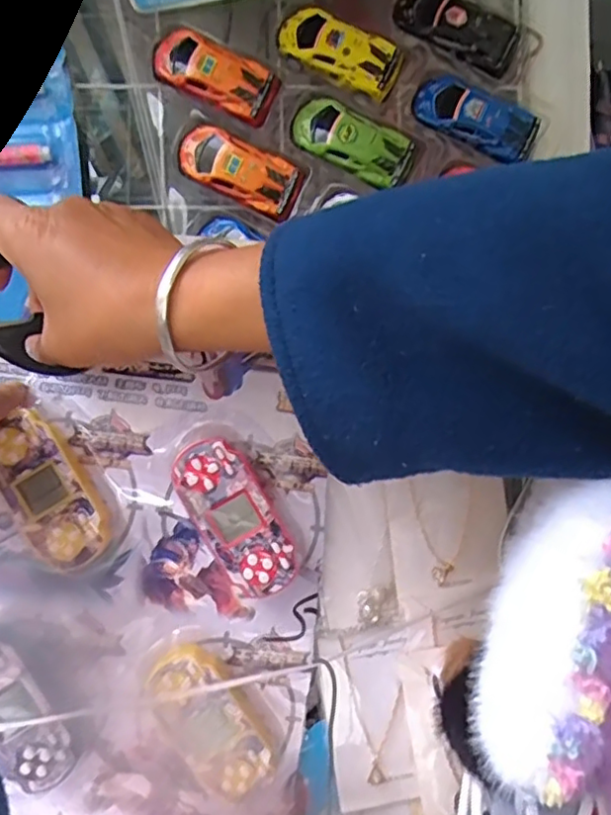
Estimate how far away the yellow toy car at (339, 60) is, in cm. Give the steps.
Endpoints: (279, 25), (397, 78)
Actual span ≈ 7.0 cm
Span in pixels = sqrt((397 - 279)^2 + (78 - 25)^2) = 129 px
Focal length ≈ 610 px
Distance = focal length * actual span / span in pixels = 610 * 7.0 / 129 = 33.1 cm
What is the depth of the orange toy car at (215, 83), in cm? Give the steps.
Endpoints: (155, 45), (272, 102)
Actual span ≈ 7.1 cm
Span in pixels = sqrt((272 - 155)^2 + (102 - 45)^2) = 130 px
Distance = focal length * actual span / span in pixels = 610 * 7.1 / 130 = 33.3 cm
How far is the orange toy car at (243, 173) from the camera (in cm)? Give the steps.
Endpoints: (179, 140), (297, 200)
Actual span ≈ 7.2 cm
Span in pixels = sqrt((297 - 179)^2 + (200 - 140)^2) = 132 px
Distance = focal length * actual span / span in pixels = 610 * 7.2 / 132 = 33.3 cm
